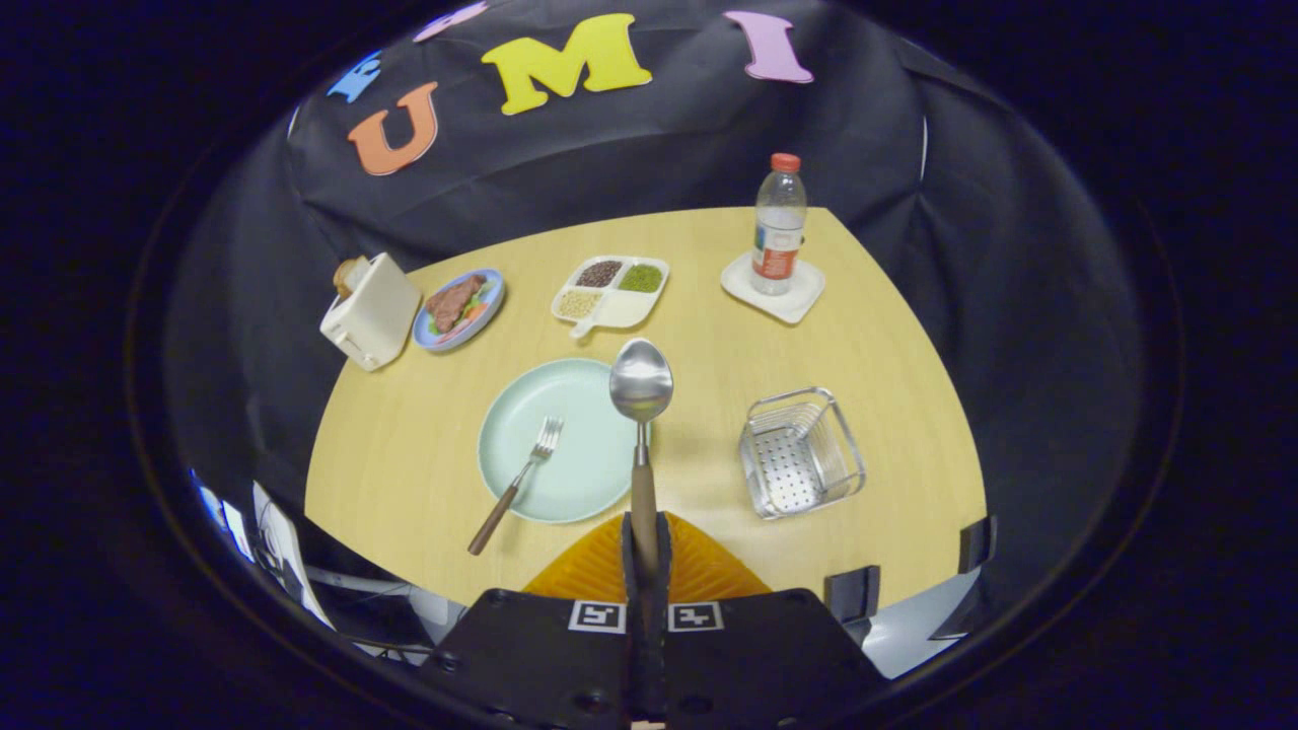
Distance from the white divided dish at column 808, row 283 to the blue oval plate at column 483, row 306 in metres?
0.543
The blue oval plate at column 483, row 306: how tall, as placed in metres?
0.035
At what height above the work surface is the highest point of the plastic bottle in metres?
0.226
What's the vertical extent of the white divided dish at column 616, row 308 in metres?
0.017
